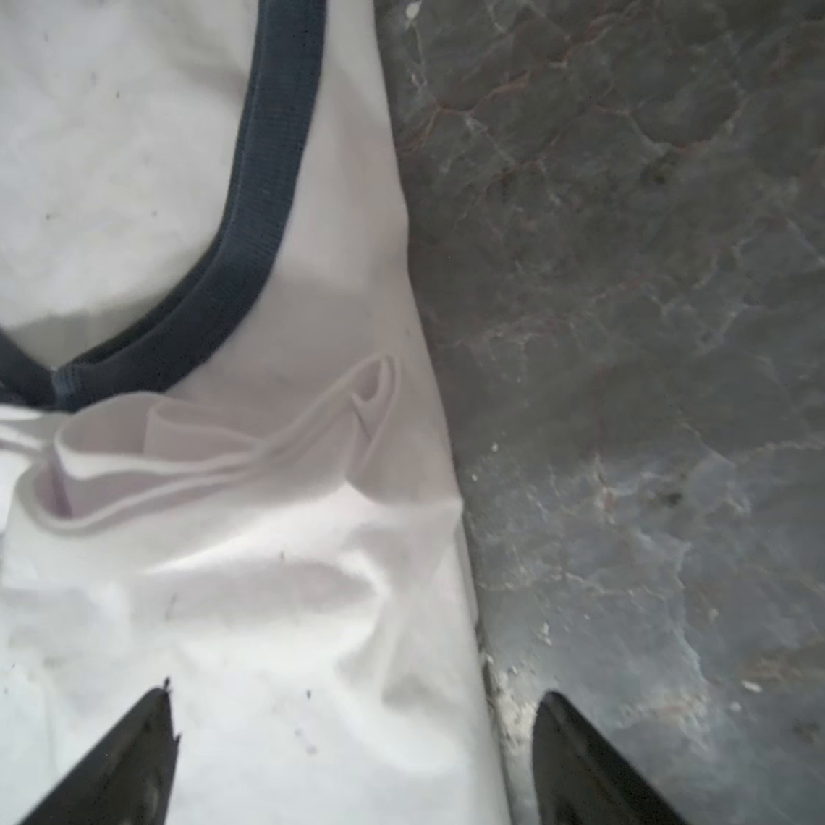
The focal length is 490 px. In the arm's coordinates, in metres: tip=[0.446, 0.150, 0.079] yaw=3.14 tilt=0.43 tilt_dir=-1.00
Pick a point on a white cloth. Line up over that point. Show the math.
White cloth: at (286, 589)
Going straight down, the gripper lands at: (384, 621)
Offset right in the image ≈ -0.026 m
Offset up in the image ≈ 0.008 m
Image right, in the arm's axes = (cos(yaw), sin(yaw)) = (cos(3.14), sin(3.14)) = (-1.000, 0.002)
Image up, in the arm's axes = (-sin(yaw), cos(yaw)) = (-0.002, -1.000)
Move = offset right × image right + offset up × image up = -0.026 × (-1.000, 0.002) + 0.008 × (-0.002, -1.000) = (0.026, -0.008) m
New position = tip + move = (0.446, 0.150) + (0.026, -0.008) = (0.472, 0.142) m
Distance to move = √(0.026² + (-0.008)²) = 0.027 m
Lined up to begin with (within 0.02 m)? 0.027 ≥ 0.02, so no
